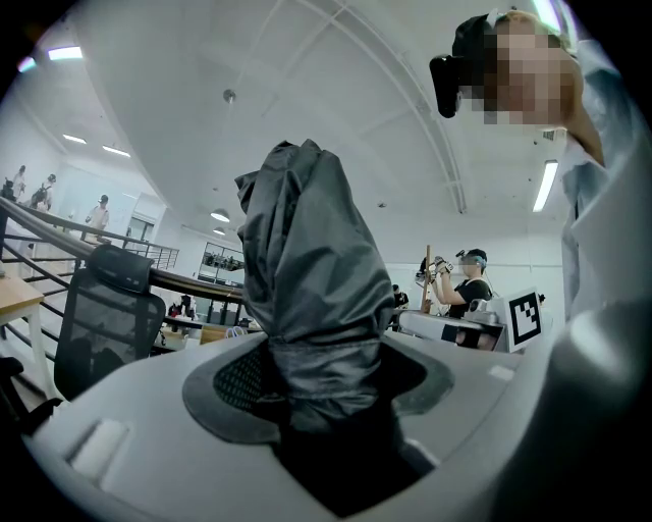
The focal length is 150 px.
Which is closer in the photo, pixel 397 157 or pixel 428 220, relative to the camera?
pixel 397 157

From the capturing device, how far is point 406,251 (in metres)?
3.87

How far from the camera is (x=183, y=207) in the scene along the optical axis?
166.15 inches

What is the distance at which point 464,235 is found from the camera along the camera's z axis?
9.132ft

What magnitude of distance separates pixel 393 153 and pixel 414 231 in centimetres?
225.2

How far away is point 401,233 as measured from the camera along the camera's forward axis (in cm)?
403.3

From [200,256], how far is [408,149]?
7.36m

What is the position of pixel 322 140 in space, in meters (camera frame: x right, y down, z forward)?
(0.024, -2.114, 2.403)

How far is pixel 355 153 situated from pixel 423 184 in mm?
1587

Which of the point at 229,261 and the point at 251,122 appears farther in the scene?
the point at 229,261

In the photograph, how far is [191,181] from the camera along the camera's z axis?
11.214 ft

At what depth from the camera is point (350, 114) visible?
71.27 inches

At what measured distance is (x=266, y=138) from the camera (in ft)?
7.92

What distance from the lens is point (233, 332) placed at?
0.55 metres

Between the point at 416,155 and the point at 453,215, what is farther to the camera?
the point at 453,215

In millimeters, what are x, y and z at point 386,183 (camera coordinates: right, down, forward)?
(1463, -1645, 3095)

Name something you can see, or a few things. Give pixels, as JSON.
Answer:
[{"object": "umbrella", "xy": [306, 275]}]

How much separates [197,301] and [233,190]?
5584 mm
